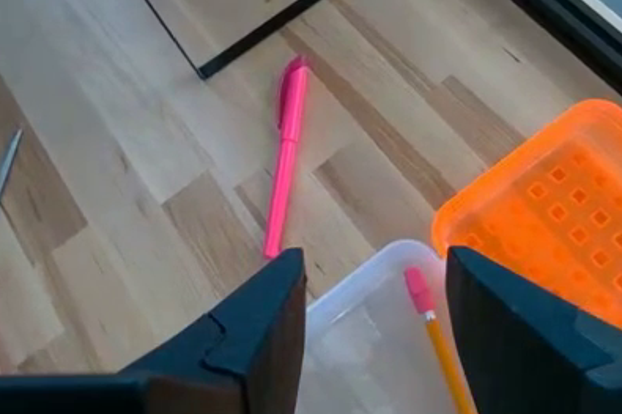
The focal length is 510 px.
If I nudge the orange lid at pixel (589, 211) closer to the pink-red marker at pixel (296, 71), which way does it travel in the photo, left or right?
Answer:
left
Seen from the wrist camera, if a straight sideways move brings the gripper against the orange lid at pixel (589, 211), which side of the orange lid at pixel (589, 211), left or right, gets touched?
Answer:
left
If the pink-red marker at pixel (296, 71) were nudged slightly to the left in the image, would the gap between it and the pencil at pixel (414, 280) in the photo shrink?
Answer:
no
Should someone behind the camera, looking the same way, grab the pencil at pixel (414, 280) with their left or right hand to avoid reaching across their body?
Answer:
right
